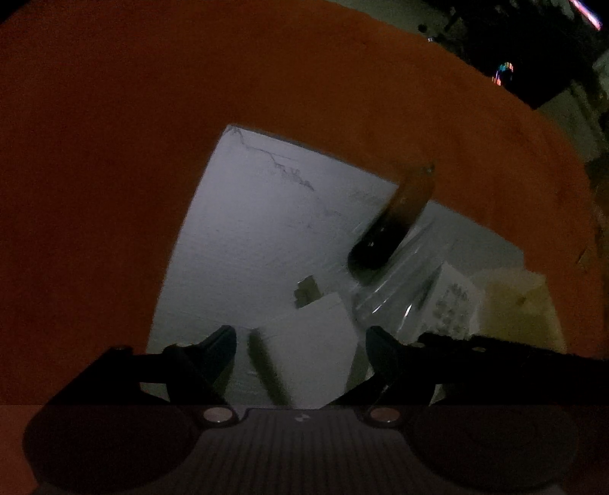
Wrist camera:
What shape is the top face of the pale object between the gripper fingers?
Roughly square
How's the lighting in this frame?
It's dim, with much of the scene dark and the black gripper parts hard to make out.
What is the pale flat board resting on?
A reddish-orange surface
Now determine: the spot at 348,254 or the spot at 308,80, which is farther from the camera? Reply in plain English.
Comparing the spot at 348,254 with the spot at 308,80, the object at greater depth is the spot at 308,80.
For this image, determine the depth of the spot at 259,229. Reply in plain English.
Relative to the camera, the spot at 259,229 sits at a depth of 19.4 cm.
Is the spot at 147,297 farther from the camera than the spot at 212,134, or is it the other way around? Reply in plain English.
Of the spot at 147,297 and the spot at 212,134, the more remote from the camera is the spot at 212,134.
